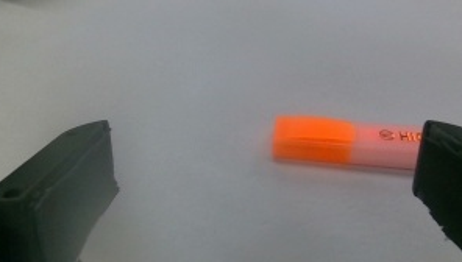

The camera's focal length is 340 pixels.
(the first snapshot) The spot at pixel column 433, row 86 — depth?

221 millimetres

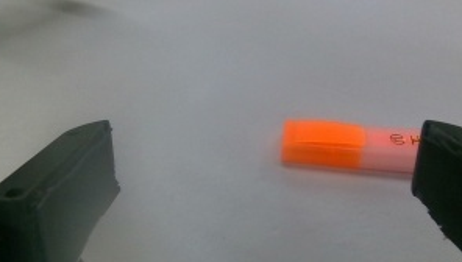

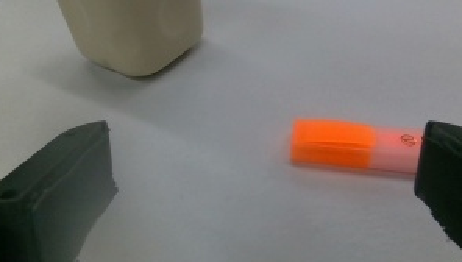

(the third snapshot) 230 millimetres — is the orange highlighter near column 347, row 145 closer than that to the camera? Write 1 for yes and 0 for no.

1

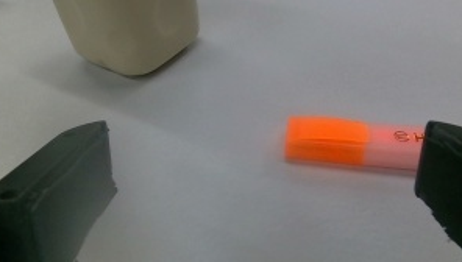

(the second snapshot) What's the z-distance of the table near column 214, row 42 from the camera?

276 millimetres

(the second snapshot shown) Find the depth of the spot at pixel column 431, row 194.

89 millimetres

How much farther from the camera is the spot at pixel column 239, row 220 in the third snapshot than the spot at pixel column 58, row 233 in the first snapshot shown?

93 millimetres

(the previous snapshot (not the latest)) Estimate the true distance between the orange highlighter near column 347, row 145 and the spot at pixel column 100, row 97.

162 millimetres

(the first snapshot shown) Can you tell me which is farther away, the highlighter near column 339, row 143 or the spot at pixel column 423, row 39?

The spot at pixel column 423, row 39

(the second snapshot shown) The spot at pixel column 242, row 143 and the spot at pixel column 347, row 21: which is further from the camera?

The spot at pixel column 347, row 21

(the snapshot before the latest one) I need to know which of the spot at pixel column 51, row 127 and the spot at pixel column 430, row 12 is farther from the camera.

The spot at pixel column 430, row 12

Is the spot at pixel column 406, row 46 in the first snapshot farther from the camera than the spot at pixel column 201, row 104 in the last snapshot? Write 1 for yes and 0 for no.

1

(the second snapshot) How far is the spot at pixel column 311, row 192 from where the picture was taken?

167 millimetres

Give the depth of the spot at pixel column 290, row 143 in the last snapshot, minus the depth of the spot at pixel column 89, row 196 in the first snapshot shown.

98 millimetres

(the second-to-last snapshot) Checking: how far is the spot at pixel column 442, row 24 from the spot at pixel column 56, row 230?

311 millimetres

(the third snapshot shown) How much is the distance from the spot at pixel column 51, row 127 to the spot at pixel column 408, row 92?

228 millimetres

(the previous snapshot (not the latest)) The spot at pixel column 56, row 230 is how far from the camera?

66 millimetres

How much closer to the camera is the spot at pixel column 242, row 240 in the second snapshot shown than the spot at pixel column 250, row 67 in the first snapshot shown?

94 millimetres

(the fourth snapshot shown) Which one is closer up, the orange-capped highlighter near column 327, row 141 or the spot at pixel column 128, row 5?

The orange-capped highlighter near column 327, row 141

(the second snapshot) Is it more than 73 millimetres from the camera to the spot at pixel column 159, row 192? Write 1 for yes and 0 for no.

1

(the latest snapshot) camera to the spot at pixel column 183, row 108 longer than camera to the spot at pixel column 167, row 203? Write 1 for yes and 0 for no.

1

